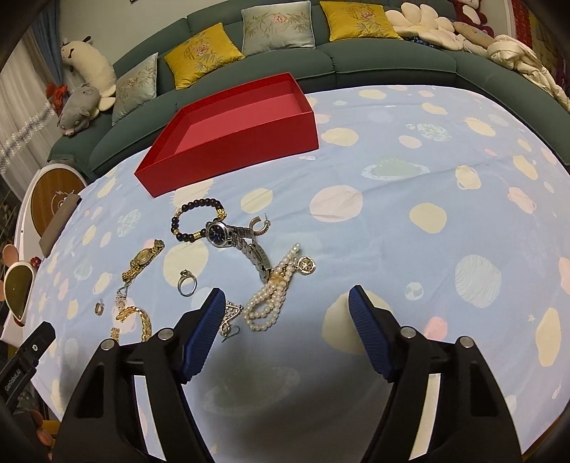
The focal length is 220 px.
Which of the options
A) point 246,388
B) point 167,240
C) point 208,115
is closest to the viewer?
point 246,388

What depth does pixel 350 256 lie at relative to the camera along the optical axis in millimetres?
156

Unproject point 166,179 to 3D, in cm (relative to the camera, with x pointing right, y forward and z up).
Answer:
(-15.4, 25.1, 6.7)

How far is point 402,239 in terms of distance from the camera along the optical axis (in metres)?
0.152

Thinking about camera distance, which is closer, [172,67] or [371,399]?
[371,399]

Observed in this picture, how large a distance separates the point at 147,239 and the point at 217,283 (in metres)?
0.128

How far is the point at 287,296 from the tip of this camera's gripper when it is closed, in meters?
0.022

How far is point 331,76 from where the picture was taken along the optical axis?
0.730 meters

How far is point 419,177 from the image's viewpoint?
183mm

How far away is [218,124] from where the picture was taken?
36.7 centimetres

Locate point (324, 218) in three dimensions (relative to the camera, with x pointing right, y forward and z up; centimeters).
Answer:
(3.3, 18.2, 1.0)

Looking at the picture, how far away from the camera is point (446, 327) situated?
0.105 m

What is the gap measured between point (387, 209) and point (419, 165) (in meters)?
0.079

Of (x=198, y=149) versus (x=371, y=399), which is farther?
(x=198, y=149)

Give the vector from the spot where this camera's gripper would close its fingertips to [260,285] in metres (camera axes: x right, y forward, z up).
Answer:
(-0.019, 0.031, -0.004)

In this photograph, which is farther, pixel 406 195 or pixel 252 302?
pixel 406 195

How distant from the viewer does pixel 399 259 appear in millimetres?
144

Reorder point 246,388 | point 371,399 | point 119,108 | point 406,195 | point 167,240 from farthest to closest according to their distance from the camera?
point 119,108, point 167,240, point 406,195, point 246,388, point 371,399

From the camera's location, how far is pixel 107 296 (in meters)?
0.188

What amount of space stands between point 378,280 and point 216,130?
35.3 cm

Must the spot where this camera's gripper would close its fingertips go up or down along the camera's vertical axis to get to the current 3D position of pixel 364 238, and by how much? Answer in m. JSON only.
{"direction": "up", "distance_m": 0.031}

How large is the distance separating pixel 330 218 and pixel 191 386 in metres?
0.175

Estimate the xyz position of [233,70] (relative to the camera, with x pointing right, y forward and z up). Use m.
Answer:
(-0.236, 0.784, 0.731)

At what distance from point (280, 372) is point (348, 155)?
0.708 ft

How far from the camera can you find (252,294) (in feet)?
0.513

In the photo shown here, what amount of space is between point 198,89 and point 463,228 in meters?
1.056

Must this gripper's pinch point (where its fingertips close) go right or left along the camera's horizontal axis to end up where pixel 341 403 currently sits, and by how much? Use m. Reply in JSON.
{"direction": "right", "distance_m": 0.032}
